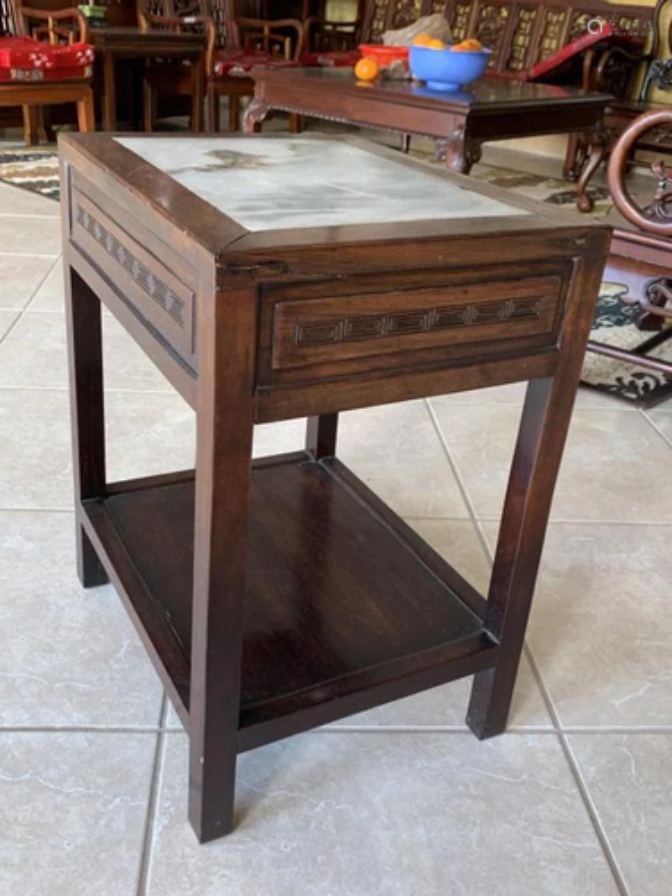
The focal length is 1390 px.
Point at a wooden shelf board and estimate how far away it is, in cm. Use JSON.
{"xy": [300, 590], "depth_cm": 157.7}
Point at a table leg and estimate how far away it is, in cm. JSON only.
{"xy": [217, 554], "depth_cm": 125.7}
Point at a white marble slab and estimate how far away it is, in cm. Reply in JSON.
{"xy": [307, 183], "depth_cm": 136.9}
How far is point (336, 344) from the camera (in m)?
1.223
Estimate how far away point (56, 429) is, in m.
2.181
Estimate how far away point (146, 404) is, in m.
2.333
